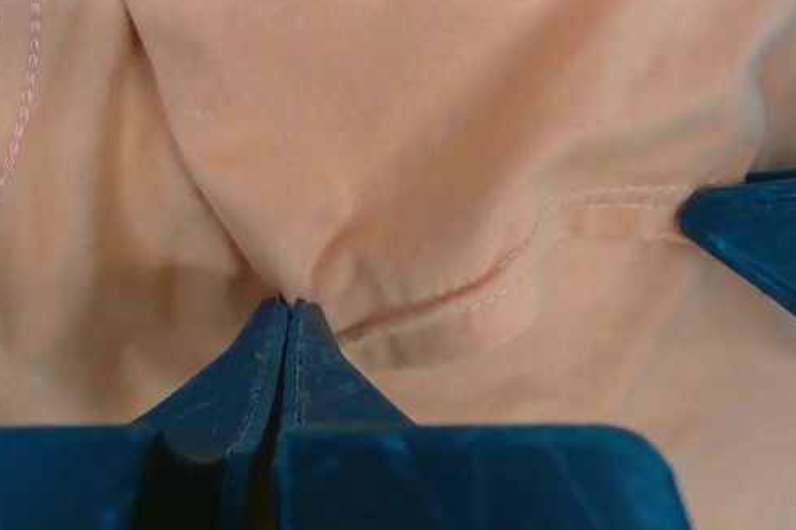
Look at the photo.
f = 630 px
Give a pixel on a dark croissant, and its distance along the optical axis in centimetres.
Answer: no dark croissant in view
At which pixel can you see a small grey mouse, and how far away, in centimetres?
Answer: no small grey mouse in view
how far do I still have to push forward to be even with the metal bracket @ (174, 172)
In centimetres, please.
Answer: not found
